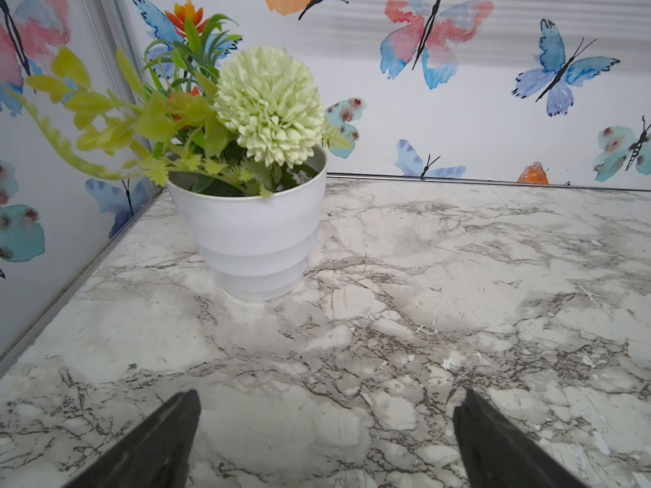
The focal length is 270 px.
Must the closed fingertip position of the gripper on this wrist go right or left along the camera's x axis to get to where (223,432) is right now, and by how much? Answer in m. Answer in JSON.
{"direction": "left", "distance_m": 0.065}

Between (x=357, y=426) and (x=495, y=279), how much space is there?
0.203 meters

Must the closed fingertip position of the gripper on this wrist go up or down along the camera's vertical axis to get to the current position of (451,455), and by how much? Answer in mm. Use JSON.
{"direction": "down", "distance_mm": 72}

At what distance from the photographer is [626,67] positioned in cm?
39.5

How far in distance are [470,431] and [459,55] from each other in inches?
17.63

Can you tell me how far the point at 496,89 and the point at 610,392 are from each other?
0.382m

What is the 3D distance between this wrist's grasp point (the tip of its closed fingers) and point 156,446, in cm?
5.0

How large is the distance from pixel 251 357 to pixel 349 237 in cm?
17.0

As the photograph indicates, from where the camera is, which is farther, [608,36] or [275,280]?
[608,36]

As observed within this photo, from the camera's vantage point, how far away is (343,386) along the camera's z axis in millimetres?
197

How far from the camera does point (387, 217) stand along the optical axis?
0.365 meters

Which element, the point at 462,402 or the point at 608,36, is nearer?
the point at 462,402

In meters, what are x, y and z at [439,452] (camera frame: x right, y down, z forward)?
(0.071, 0.123, 0.169)

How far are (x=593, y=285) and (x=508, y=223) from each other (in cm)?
11.0

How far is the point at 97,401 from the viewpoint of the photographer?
183 millimetres

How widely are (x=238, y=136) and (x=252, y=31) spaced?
0.293 metres

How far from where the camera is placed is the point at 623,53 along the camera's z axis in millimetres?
384

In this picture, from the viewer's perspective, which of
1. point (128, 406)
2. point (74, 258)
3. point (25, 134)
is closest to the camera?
point (128, 406)

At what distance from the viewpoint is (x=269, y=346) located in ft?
0.716

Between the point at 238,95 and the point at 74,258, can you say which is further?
the point at 74,258

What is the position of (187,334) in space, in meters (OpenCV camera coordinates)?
(-0.113, 0.070, 0.224)

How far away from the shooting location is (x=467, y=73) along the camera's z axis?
1.304 ft

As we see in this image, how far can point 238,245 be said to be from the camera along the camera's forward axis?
0.194m

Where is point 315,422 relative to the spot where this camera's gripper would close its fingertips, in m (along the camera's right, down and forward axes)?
(-0.006, 0.059, 0.085)

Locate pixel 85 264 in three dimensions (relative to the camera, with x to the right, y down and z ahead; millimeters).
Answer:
(-292, 24, 330)

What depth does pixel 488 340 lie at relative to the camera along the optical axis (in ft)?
0.757

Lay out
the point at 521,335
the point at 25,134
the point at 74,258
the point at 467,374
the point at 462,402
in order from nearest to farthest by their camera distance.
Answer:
the point at 462,402
the point at 467,374
the point at 521,335
the point at 25,134
the point at 74,258
